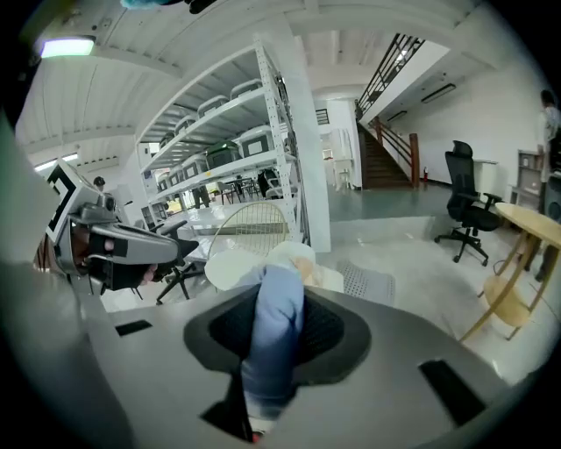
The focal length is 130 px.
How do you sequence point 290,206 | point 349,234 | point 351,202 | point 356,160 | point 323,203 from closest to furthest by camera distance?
1. point 290,206
2. point 323,203
3. point 349,234
4. point 351,202
5. point 356,160

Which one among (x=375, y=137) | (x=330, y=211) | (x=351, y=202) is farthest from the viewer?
(x=375, y=137)

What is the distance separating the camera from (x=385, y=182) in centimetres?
265.1

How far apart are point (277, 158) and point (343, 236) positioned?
3.784 feet

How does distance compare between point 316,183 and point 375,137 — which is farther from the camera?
point 375,137

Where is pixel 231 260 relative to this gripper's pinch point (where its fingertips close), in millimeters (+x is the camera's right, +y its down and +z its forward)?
(-285, 167, 627)

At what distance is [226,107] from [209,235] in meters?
1.902

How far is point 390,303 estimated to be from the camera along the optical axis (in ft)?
2.182

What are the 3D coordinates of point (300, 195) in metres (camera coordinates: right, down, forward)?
(0.178, -0.264, 1.241)

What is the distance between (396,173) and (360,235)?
9.625 feet

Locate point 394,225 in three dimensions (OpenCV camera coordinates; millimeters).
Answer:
(1262, 25, 1223)

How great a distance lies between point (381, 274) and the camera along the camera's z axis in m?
0.920

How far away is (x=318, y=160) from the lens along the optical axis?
1086 mm

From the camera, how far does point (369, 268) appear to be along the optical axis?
1.016 m

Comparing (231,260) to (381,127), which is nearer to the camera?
(231,260)

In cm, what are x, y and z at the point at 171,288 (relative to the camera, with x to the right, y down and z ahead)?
(-113.0, 67.1, 103.8)

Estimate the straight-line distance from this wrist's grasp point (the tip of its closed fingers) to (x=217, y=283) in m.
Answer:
0.588

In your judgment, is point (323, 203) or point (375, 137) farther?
point (375, 137)

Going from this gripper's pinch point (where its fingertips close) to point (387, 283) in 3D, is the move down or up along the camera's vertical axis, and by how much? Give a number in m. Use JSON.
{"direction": "down", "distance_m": 0.418}

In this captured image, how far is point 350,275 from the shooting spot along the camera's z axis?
3.296 feet

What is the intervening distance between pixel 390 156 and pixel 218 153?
4.691 m

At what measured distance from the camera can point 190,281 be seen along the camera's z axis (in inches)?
49.78

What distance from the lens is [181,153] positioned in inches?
49.77

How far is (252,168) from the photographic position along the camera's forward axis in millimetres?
1398

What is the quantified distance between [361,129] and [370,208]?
5380 mm

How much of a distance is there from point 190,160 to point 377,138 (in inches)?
225.50

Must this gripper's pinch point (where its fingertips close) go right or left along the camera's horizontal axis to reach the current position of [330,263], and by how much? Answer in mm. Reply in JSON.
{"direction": "right", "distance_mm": 485}
